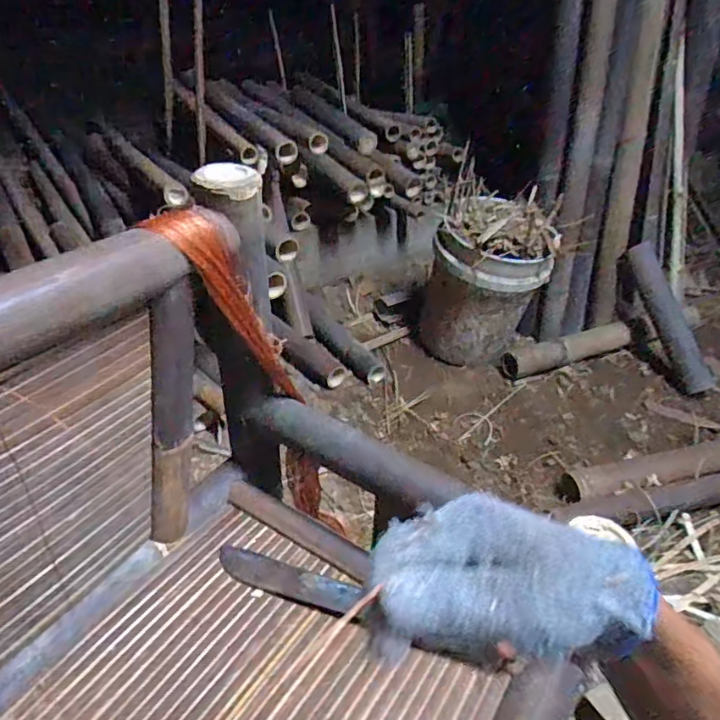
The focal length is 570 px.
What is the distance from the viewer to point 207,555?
2.228 ft

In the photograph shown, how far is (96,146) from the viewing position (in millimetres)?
1814

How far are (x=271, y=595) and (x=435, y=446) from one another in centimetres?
73.7

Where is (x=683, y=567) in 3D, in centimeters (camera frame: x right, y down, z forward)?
(59.5, 38.3, 104.1)

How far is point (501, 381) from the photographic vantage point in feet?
4.800

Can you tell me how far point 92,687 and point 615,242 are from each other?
4.838ft

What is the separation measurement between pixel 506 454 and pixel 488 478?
0.310 ft

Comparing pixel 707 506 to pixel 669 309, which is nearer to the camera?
pixel 707 506

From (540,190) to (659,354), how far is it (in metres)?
0.610

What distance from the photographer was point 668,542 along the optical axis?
1108 mm

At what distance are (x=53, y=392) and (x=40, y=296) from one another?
9.4 cm

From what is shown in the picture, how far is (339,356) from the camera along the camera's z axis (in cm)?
152.4

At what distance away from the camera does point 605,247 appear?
1494 millimetres

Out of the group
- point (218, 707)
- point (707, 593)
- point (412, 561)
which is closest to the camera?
point (412, 561)

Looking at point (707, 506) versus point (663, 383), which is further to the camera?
point (663, 383)

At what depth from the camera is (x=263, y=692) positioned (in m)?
0.545

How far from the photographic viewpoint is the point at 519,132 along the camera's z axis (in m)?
1.467

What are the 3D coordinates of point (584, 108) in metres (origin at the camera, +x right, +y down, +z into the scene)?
(0.529, -0.593, 1.336)

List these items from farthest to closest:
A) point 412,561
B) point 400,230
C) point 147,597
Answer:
point 400,230 > point 147,597 > point 412,561

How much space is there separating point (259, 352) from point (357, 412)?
0.774m

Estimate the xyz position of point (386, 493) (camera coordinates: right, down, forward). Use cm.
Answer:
(3.0, 14.9, 63.0)

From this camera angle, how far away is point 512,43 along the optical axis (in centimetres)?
150.4

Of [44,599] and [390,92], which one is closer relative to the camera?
[44,599]
